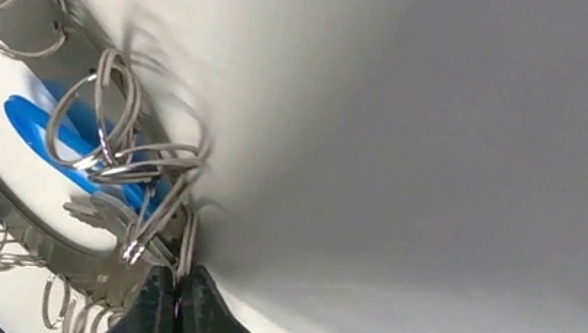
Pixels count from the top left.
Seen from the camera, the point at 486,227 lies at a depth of 4 inches.
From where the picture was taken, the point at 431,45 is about 3 inches away.
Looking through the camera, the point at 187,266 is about 5 inches away.
